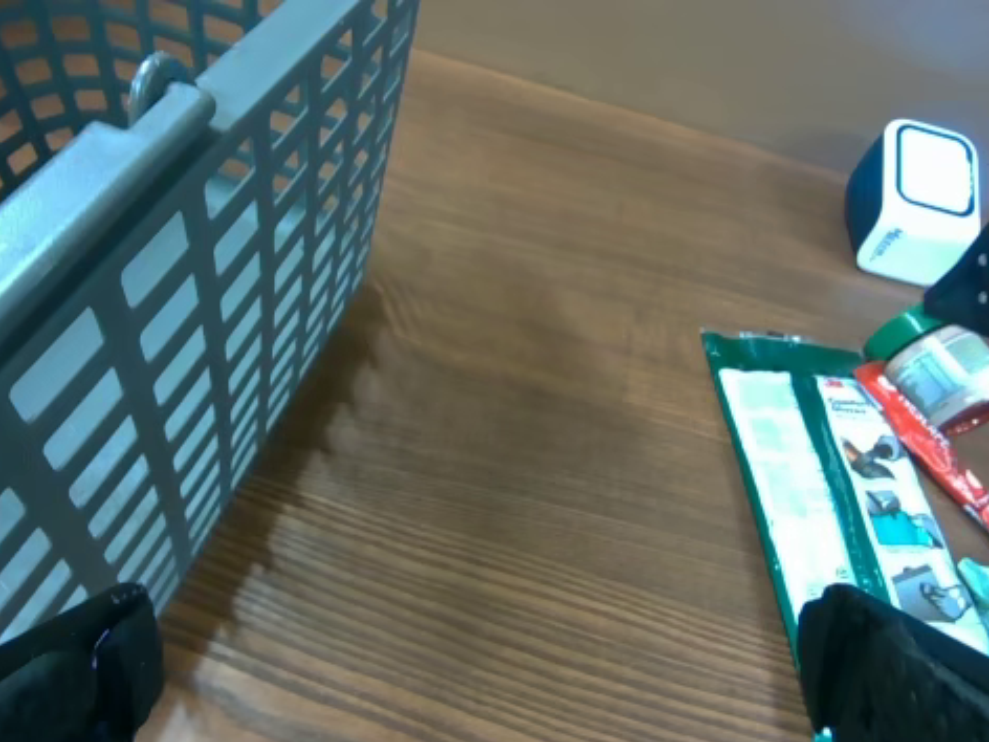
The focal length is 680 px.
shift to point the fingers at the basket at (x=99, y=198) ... 8 cm left, 5 cm up.
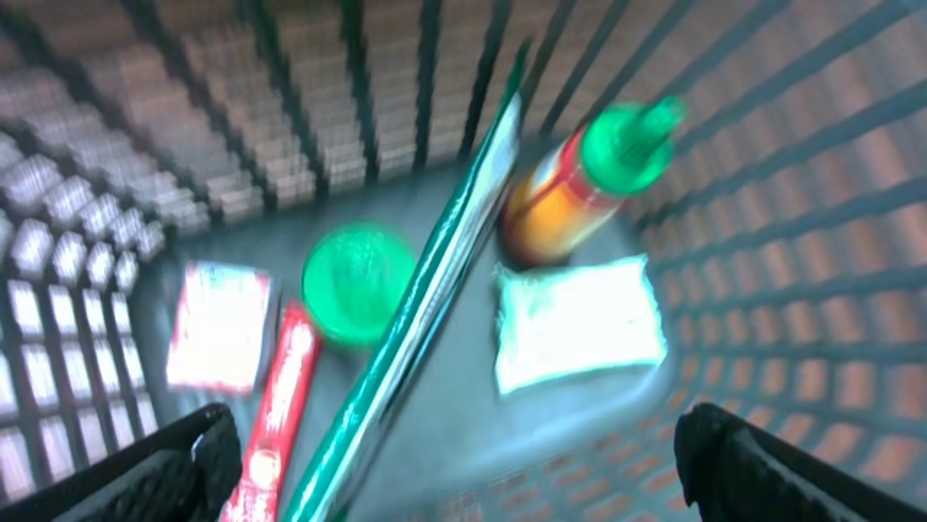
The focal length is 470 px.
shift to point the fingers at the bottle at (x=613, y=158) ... 7 cm right, 2 cm up.
